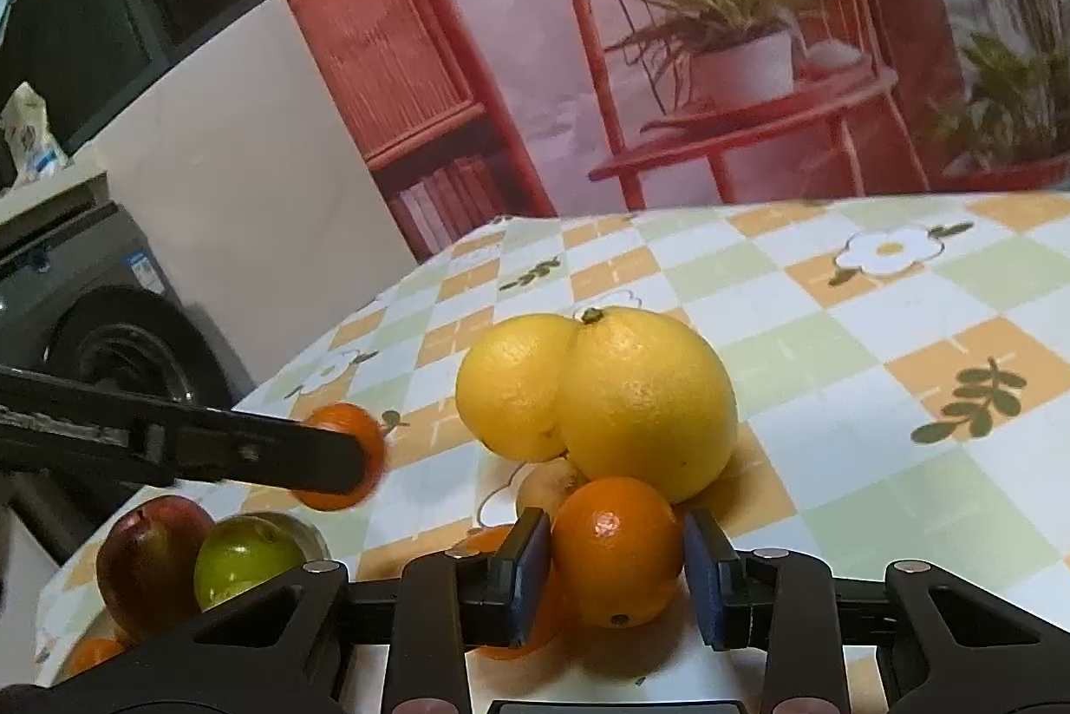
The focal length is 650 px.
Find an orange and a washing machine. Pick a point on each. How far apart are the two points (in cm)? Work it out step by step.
Orange: at (615, 535), depth: about 13.3 cm
Washing machine: at (75, 297), depth: about 83.9 cm
Offset across the image: about 97.3 cm
Depth offset = 83.9 - 13.3 = 70.6 cm
Total distance = sqrt(offset across the image^2 + depth offset^2) = sqrt(97.3^2 + 70.6^2) = 120.2 cm
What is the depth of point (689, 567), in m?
0.128
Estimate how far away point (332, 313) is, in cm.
119.8
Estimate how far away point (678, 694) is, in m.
0.146
